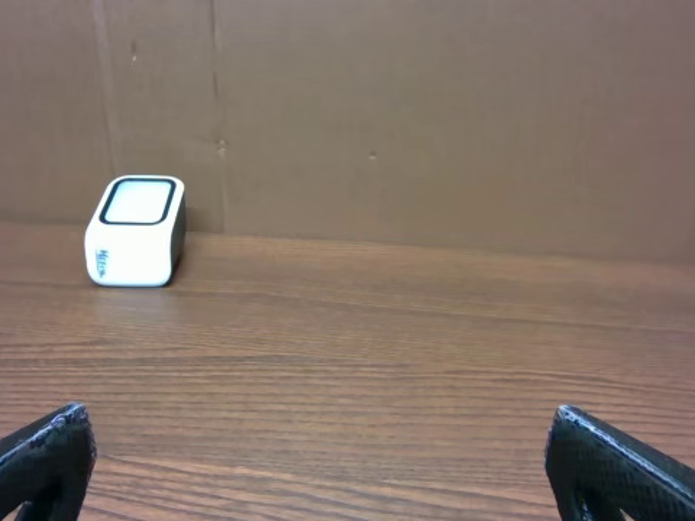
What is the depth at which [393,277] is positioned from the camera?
21.93 inches

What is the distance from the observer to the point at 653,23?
52.7cm

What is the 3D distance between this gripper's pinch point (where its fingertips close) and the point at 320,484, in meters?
0.227

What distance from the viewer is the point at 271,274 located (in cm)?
54.0

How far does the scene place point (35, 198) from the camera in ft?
2.074

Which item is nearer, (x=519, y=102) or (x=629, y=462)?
(x=629, y=462)

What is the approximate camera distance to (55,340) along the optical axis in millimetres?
400

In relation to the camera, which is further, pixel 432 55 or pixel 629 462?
pixel 432 55

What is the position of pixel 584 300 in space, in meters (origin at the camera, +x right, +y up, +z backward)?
(0.261, -0.044, -0.537)

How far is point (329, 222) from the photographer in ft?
2.092

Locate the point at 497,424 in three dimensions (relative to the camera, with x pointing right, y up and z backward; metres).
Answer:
(0.110, -0.121, -0.353)

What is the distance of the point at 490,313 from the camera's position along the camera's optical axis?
49.6 centimetres

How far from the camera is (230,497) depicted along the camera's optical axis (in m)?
0.280

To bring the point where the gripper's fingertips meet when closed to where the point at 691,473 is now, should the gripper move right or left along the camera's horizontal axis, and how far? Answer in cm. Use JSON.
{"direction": "right", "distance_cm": 5.4}

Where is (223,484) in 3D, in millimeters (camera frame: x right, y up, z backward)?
(-78, -140, -288)

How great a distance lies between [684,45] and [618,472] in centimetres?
62.5

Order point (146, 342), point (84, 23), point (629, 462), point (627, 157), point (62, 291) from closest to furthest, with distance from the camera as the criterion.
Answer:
point (629, 462), point (146, 342), point (62, 291), point (84, 23), point (627, 157)

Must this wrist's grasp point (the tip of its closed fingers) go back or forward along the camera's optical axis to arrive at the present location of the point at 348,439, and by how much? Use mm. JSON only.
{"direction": "forward", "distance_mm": 235}

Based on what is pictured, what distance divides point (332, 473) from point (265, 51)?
46.2 cm

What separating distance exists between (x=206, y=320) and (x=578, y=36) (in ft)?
1.658

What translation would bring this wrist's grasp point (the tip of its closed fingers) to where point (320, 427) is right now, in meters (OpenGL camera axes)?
(-0.013, -0.086, -0.242)

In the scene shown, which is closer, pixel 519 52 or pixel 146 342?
pixel 146 342

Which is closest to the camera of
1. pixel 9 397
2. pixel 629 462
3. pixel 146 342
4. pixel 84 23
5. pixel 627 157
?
pixel 629 462

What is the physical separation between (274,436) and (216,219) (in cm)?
38.3

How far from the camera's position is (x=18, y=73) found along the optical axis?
1.833 ft

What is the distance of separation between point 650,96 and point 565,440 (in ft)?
1.981

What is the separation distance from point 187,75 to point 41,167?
250 mm
